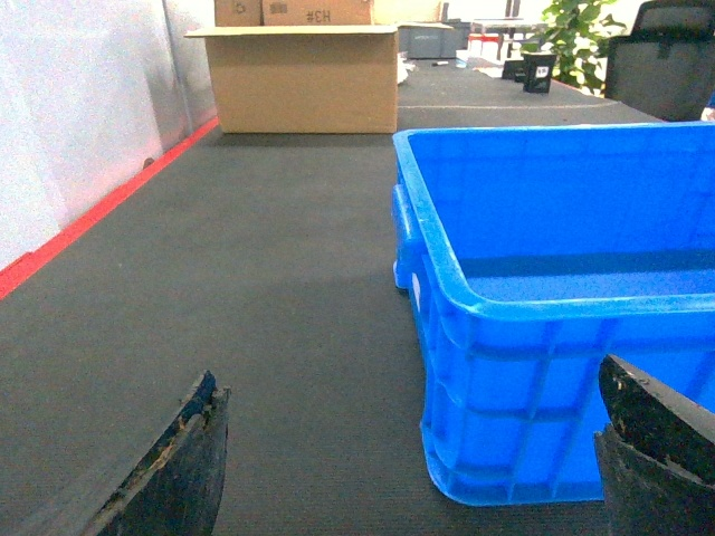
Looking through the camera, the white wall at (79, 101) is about 76.4 centimetres away.
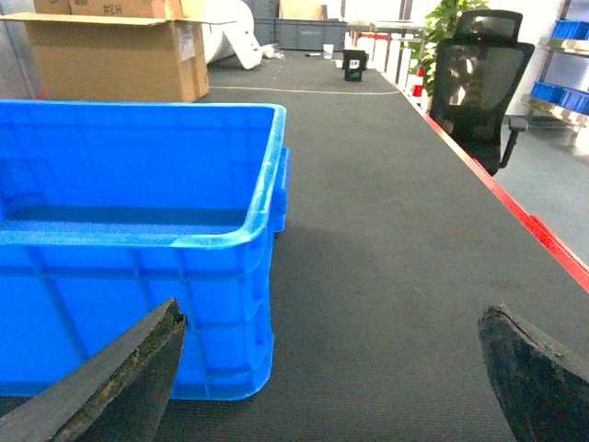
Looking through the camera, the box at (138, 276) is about 22.8 centimetres away.
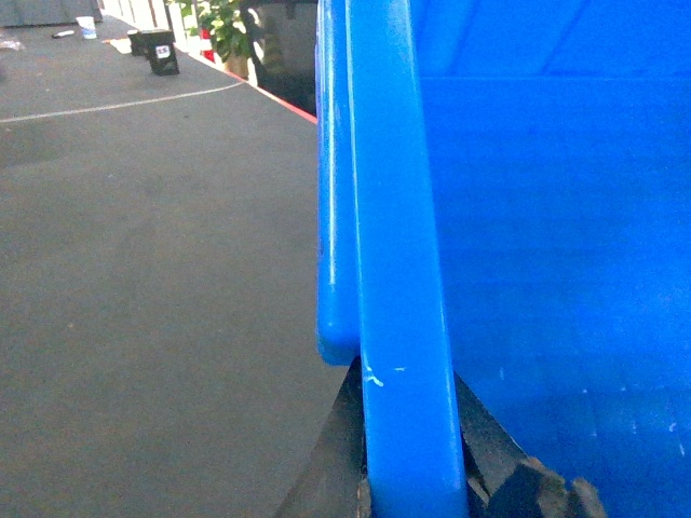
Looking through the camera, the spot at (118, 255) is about 64.6 centimetres away.
